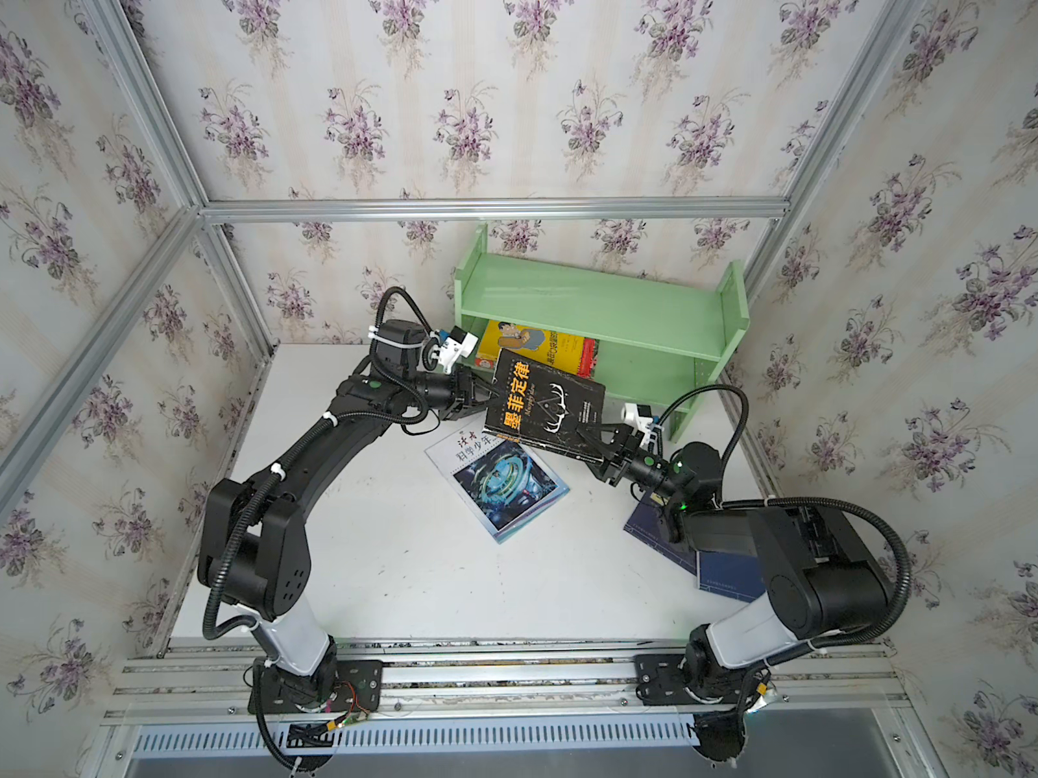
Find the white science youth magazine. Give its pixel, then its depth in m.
(508, 487), 0.969 m
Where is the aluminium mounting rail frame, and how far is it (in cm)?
(857, 683), 75.5 cm
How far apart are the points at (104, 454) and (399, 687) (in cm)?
58.9
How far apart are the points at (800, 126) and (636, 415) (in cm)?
63.8
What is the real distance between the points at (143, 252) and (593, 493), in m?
0.95
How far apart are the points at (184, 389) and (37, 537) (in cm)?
37.3
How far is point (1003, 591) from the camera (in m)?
0.62
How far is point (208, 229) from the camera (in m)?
0.97
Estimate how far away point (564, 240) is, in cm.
109.1
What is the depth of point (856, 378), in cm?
85.7
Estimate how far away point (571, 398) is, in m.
0.82
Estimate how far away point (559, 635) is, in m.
0.80
